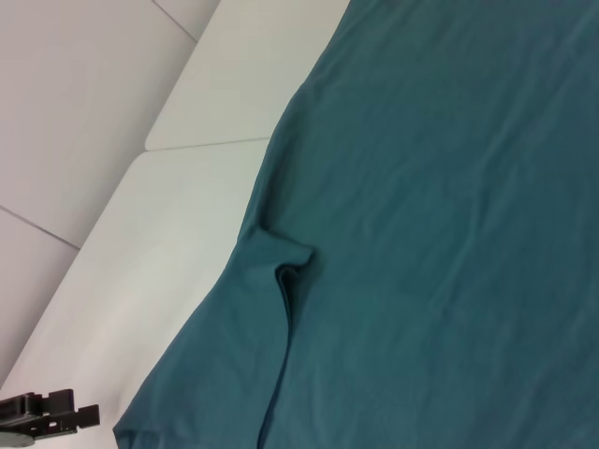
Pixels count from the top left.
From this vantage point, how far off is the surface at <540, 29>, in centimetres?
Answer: 43.1cm
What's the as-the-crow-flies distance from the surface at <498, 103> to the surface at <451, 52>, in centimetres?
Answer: 8.5cm
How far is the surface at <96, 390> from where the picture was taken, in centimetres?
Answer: 58.8cm
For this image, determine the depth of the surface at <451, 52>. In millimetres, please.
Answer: 483mm
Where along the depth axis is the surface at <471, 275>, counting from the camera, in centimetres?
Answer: 36.6cm
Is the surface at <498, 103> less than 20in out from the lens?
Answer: Yes
